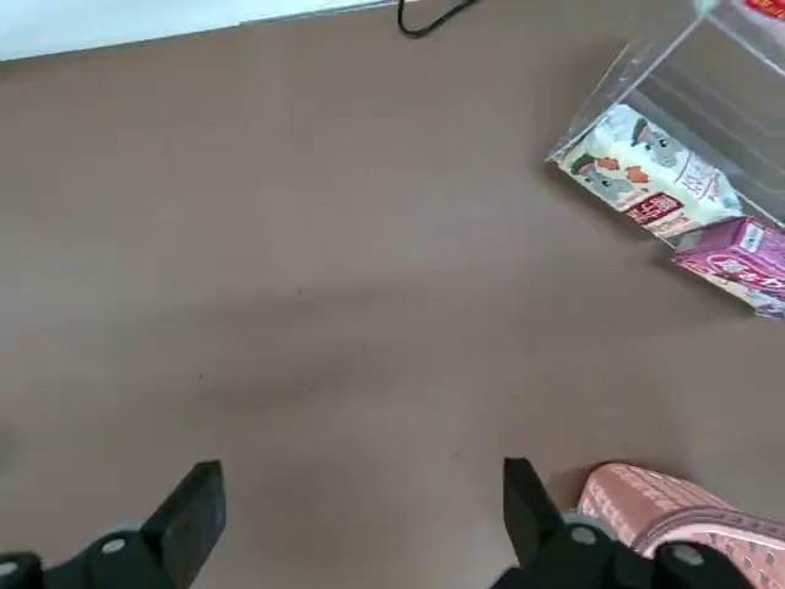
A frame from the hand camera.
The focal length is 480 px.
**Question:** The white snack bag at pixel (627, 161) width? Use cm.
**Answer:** Best guess: 8.9 centimeters.

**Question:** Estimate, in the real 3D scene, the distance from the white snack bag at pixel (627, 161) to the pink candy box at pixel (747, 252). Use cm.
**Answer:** 13.8 centimeters

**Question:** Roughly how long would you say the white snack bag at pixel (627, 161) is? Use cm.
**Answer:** Probably 15.1 centimeters.

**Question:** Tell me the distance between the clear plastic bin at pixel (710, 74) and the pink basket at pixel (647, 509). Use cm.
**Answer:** The distance is about 40.1 centimeters.

